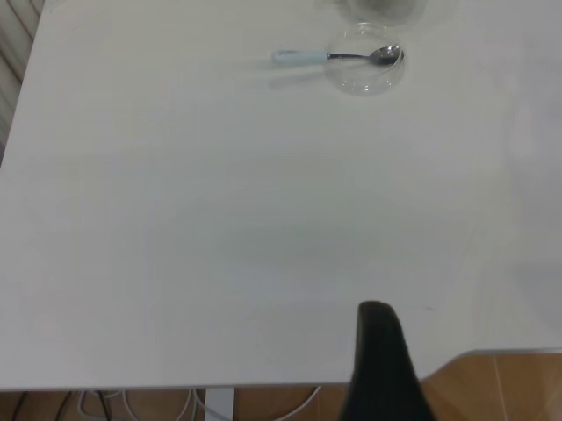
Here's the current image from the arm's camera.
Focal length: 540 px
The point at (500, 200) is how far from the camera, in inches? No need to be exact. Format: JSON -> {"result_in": 20}
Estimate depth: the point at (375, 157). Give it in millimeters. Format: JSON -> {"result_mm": 530}
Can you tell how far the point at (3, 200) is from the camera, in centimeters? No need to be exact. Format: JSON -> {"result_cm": 53}
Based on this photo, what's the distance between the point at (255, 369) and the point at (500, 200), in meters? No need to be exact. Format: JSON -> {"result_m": 0.27}
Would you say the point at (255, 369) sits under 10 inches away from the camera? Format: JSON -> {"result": false}
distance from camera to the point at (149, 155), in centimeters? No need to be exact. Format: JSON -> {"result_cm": 54}
